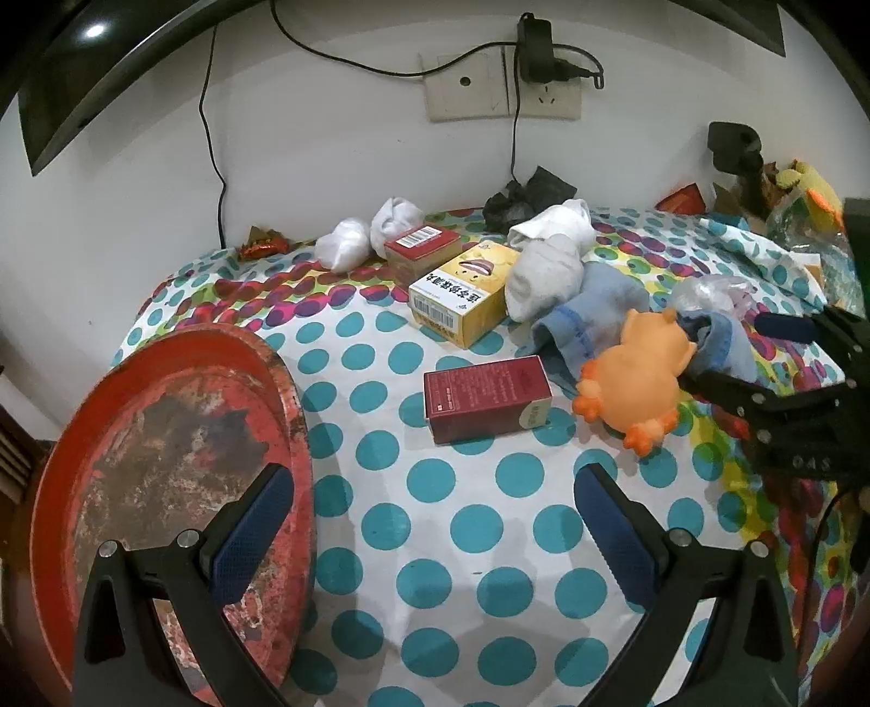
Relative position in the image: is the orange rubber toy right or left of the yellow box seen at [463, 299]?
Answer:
Right.
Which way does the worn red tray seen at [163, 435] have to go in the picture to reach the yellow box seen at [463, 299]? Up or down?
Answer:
Up.
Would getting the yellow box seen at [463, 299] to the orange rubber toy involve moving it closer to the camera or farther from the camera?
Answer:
Closer.
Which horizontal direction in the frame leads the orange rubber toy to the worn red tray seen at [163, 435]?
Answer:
Left.
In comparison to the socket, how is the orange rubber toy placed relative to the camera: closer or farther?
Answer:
Closer.
